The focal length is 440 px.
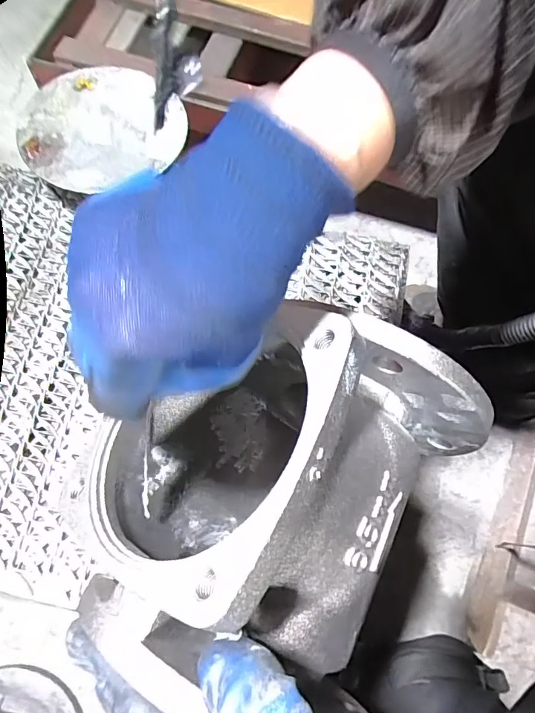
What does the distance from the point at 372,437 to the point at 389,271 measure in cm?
25.9

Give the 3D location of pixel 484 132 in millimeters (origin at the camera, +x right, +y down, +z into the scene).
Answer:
(94, -97, 192)

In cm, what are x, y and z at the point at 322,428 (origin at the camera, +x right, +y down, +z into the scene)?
(2.2, 2.9, 18.2)

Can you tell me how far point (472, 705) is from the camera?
36.0 cm

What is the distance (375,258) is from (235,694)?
0.386m

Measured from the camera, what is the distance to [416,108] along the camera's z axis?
17.3cm

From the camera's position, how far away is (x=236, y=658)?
172 millimetres

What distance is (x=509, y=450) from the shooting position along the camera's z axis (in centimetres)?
59.3

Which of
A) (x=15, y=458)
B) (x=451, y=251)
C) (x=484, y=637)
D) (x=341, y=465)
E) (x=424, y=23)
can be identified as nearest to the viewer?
(x=424, y=23)

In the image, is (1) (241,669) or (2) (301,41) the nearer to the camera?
(1) (241,669)

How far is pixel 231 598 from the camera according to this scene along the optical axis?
16.1 centimetres

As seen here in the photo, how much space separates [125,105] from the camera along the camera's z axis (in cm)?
45.4

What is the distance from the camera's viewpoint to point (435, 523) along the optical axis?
56.1 cm

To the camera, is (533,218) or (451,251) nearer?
(533,218)

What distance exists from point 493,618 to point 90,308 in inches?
21.87

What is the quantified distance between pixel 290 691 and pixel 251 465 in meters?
0.179

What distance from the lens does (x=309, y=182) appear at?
164mm

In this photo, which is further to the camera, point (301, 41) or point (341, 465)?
point (301, 41)

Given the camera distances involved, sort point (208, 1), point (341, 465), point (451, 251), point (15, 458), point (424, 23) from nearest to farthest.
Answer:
point (424, 23), point (341, 465), point (15, 458), point (451, 251), point (208, 1)

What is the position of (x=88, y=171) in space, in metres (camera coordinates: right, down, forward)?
(-0.174, -0.179, 0.430)

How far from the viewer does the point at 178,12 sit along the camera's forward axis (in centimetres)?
67.0

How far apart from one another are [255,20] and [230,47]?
0.201ft

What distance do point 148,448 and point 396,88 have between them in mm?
234
